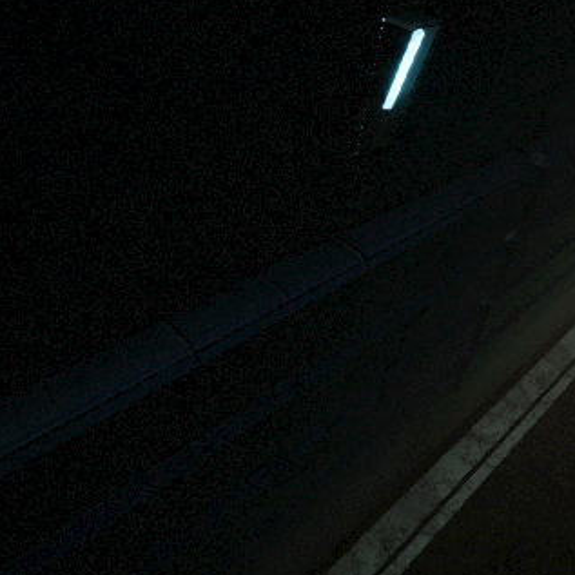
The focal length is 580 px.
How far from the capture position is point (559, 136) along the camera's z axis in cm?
633

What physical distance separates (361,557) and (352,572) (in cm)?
26

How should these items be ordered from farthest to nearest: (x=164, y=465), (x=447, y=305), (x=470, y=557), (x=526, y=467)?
(x=526, y=467)
(x=470, y=557)
(x=447, y=305)
(x=164, y=465)

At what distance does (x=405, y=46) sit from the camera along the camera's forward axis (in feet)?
10.1

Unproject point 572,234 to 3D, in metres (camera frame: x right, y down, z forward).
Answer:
(4.18, -0.80, 8.47)

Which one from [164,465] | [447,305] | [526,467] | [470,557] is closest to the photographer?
[164,465]

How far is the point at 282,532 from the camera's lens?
19.6 feet

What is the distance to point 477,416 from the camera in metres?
10.9

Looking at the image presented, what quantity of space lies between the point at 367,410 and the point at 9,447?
3.76m

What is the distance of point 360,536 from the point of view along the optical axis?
8.93 m

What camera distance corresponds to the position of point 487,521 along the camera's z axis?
935 cm

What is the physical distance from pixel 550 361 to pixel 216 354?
1069 cm

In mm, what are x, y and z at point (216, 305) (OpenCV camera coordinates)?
(-434, 99, 3588)

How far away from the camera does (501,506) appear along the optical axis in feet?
31.4

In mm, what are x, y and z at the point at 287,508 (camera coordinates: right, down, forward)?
(1, 2100, 5788)

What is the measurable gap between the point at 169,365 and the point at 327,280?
1266 millimetres

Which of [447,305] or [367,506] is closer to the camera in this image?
[447,305]

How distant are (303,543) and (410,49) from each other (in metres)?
6.25

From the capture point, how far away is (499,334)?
8193 millimetres

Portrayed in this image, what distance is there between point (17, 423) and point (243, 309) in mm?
1374

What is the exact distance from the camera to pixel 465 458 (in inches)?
401
